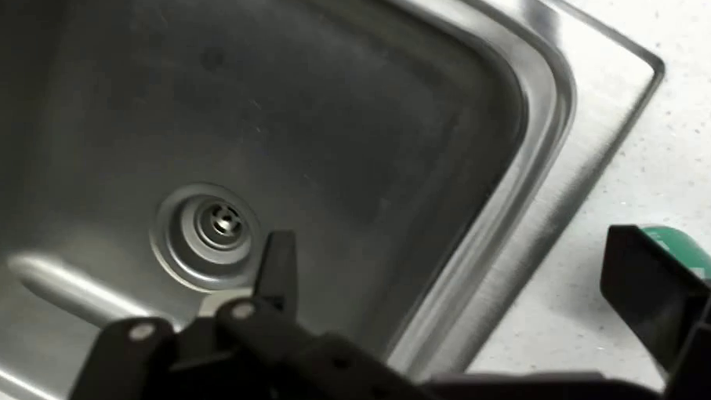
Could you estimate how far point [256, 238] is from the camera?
Roughly 0.546 meters.
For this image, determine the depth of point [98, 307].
It's about 0.577 meters away.
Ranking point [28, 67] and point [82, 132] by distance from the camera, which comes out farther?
Farther: point [82, 132]
